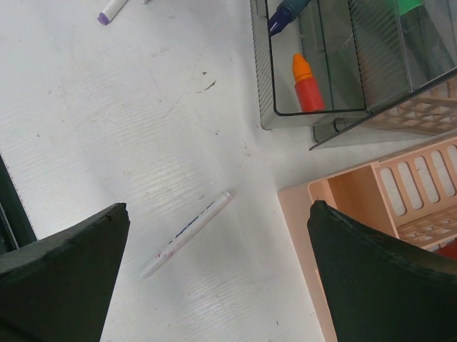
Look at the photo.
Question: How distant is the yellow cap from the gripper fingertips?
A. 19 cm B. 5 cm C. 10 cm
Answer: A.

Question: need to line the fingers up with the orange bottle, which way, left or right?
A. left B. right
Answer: B.

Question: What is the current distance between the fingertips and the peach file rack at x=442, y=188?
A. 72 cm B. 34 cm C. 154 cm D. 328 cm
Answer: B.

